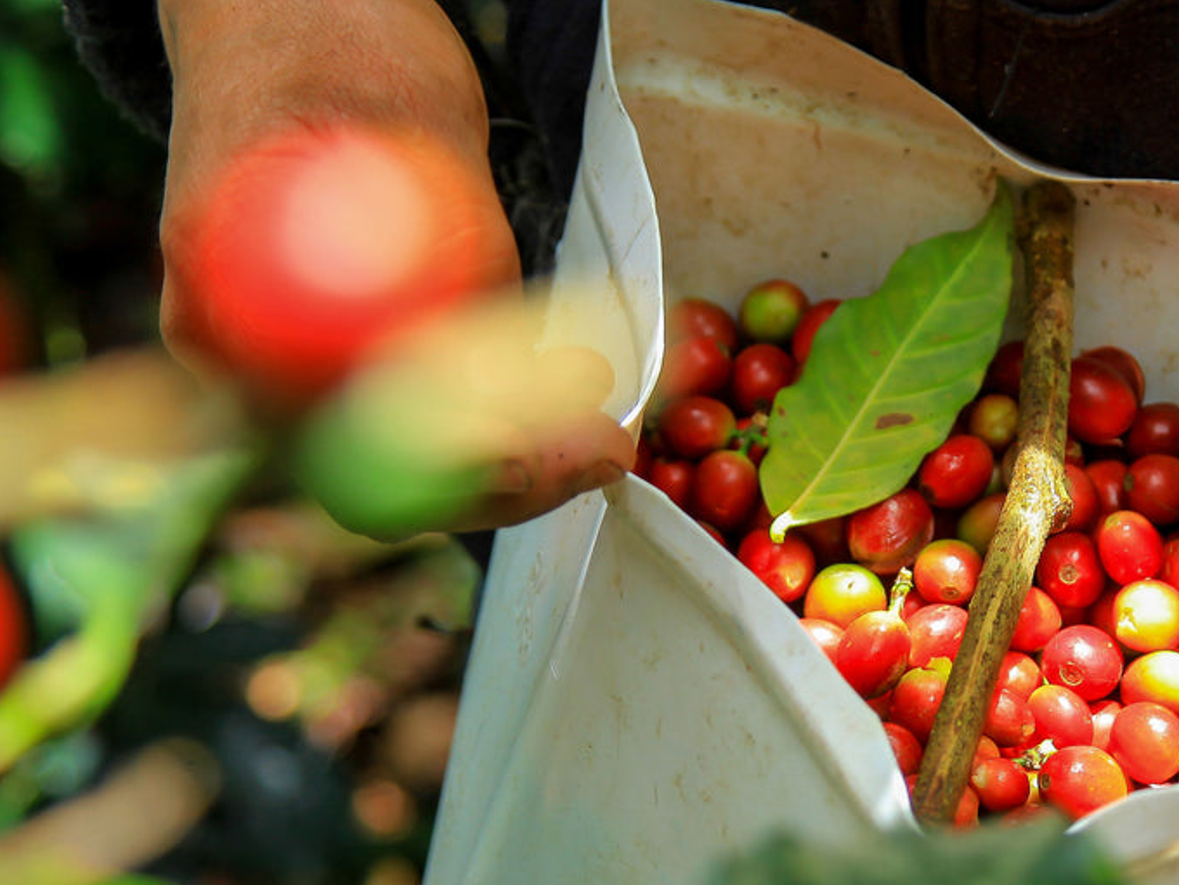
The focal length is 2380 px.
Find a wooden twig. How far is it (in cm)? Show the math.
Pixel: (1022, 504)
Edges: (942, 823), (1067, 188)
Size in the image = √((1067 - 942)² + (823 - 188)²) = 647 px
Physical size ≈ 16.9 cm
Depth = focal length · physical size / size in the image = 2380 · 16.9 / 647 = 62.2 cm
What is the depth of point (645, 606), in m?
0.568
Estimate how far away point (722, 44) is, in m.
0.680
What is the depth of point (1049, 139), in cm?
70.6
